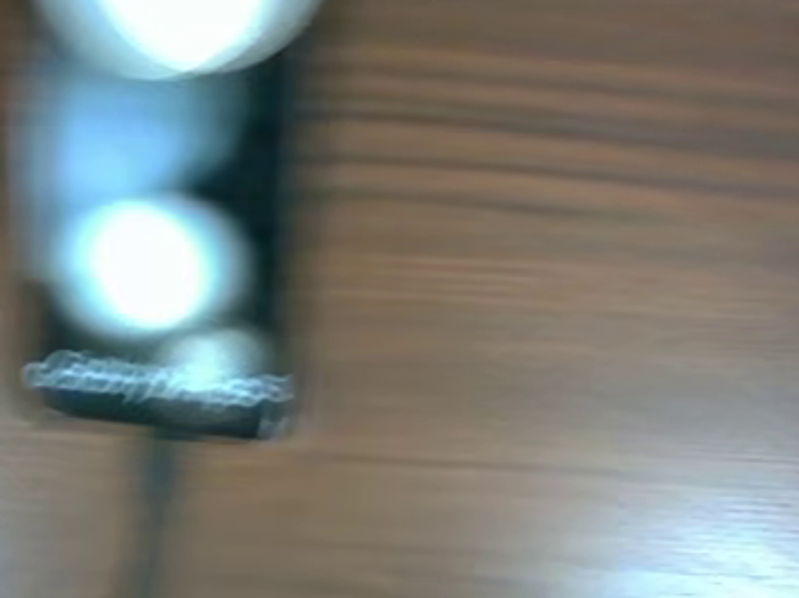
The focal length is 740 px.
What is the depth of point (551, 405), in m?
0.197
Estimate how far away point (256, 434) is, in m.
0.199
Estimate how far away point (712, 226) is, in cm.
18.6
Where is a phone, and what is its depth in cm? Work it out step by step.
Location: (156, 71)
Opposite edges: (7, 197), (286, 214)
Apparent size = sqrt((286 - 7)**2 + (214 - 197)**2) = 280 px
True size ~ 7.4 cm
Depth = focal length * true size / apparent size = 740 * 7.4 / 280 = 19.6 cm
